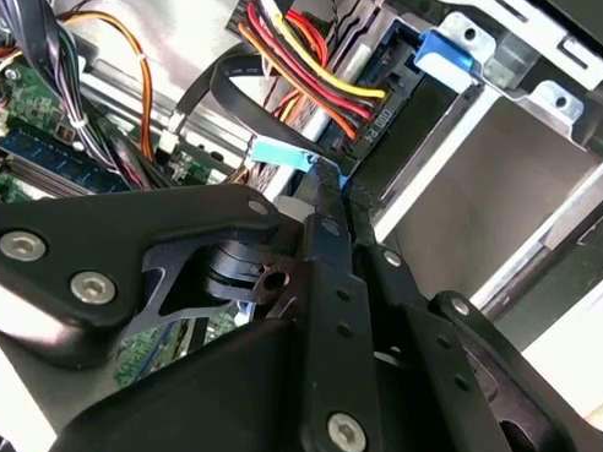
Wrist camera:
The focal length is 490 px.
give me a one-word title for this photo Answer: repair
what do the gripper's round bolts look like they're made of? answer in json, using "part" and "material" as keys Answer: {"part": "round bolts", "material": "metal"}
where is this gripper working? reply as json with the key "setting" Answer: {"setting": "inside an open computer case"}
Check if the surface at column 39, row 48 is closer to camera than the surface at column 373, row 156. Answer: No
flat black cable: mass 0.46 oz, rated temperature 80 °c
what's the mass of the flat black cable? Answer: the flat black cable has a mass of 0.46 oz.
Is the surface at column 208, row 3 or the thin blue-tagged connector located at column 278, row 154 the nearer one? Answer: The thin blue-tagged connector located at column 278, row 154
